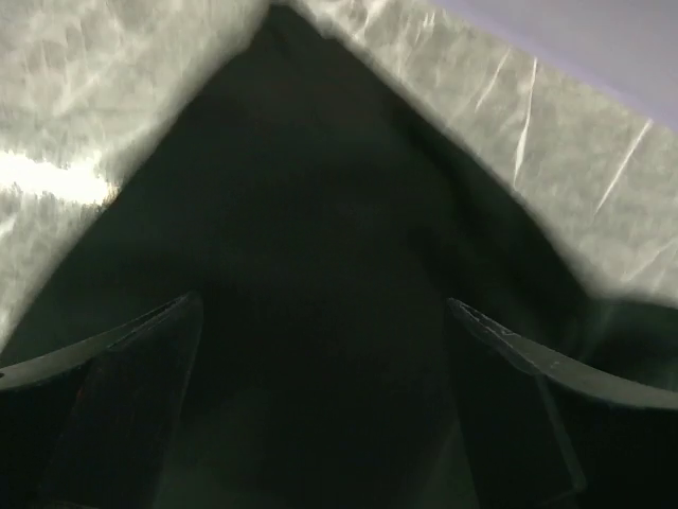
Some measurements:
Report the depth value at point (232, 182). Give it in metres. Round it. The depth is 0.18 m.
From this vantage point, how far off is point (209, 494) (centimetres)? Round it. It's roughly 19 cm from the lens.
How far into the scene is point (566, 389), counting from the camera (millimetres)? 72 mm, roughly.
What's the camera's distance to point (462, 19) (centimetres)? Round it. About 20 cm from the camera.
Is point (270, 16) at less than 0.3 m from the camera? yes
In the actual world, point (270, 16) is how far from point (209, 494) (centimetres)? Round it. Around 21 cm, point to point.
